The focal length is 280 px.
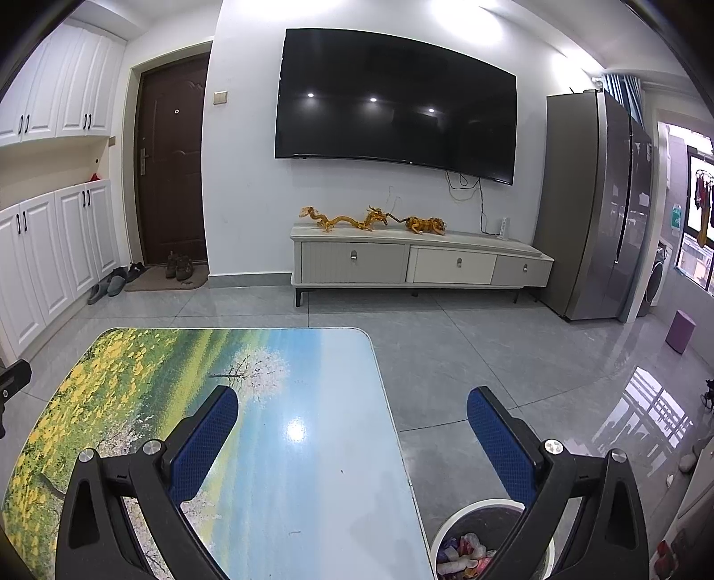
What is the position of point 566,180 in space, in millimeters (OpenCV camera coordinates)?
(1557, -945, 1364)

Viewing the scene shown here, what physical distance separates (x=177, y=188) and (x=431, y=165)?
6.743ft

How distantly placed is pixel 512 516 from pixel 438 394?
2.129ft

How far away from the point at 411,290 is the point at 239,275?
1.163 meters

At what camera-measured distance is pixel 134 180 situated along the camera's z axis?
5.597 ft

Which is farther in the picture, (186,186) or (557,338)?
(186,186)

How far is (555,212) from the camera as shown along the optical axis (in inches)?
61.03

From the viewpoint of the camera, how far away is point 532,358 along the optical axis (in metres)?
1.203

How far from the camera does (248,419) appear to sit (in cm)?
30.9

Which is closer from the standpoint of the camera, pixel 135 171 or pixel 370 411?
pixel 370 411

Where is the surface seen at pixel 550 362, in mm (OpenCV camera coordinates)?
(1059, 276, 1167)

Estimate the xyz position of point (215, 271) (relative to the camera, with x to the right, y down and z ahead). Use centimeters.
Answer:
(-92.5, -26.6, 169.1)

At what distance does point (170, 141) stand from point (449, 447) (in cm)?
283.5

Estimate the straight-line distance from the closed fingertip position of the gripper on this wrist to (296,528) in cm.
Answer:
18.6

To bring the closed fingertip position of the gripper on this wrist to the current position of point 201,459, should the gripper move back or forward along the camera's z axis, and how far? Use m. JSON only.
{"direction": "back", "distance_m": 0.056}

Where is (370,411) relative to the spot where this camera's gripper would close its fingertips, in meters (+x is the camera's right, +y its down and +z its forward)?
(0.022, 0.092, 0.207)

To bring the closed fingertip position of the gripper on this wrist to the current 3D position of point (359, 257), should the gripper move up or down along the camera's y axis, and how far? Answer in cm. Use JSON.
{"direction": "up", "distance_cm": 32.4}

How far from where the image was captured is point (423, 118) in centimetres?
130.5

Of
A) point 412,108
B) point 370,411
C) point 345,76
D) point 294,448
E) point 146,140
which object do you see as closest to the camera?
point 294,448

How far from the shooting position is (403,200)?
63.34 inches

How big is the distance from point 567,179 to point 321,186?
176.1 centimetres

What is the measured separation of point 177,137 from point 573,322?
3.559 m

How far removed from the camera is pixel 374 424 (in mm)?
317

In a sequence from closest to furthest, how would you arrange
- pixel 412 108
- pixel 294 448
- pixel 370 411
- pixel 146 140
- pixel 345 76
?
pixel 294 448 < pixel 370 411 < pixel 345 76 < pixel 412 108 < pixel 146 140

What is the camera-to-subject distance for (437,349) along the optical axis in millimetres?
1255

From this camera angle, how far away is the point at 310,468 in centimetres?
25.7

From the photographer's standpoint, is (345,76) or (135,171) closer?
(345,76)
